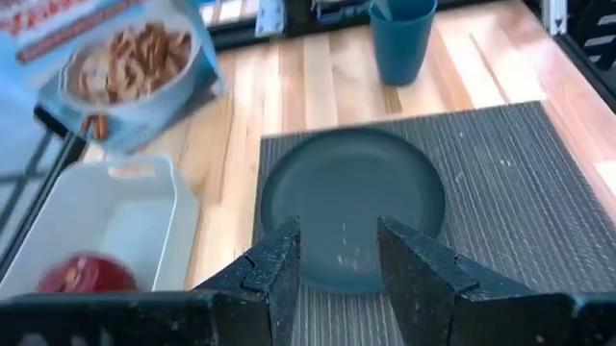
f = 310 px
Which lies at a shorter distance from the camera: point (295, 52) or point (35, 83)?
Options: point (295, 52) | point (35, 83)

point (35, 83)

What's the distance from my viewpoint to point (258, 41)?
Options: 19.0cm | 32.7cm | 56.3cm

56.3cm

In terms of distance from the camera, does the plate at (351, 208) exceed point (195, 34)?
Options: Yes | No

No

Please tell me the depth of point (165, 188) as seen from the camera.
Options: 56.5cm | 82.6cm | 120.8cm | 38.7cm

38.7cm

